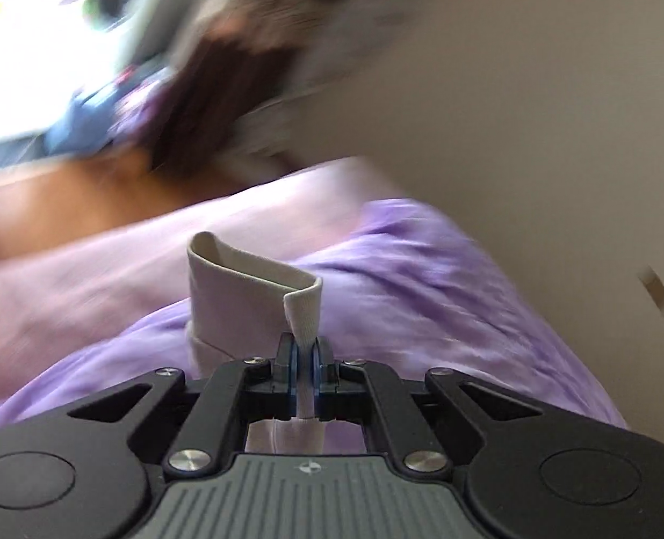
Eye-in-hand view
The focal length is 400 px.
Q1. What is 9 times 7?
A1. 9 times 7 is 63.

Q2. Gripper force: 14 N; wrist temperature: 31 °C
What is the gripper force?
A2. The gripper force is 14 N.

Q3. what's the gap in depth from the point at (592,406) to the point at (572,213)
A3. 62.0 centimeters.

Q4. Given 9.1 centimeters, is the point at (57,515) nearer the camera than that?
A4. Yes.

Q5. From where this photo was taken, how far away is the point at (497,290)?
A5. 103.8 centimeters.

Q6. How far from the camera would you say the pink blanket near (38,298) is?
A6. 37.5 centimeters.

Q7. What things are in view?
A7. A pale piece of fabric, purple and pink bedding, a plain wall, a wooden floor, some blurry items in the background and a dark gripper are in view.

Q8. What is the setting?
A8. A bedroom-like room with bedding

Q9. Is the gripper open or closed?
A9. The gripper is nearly closed, pinching a piece of pale fabric.

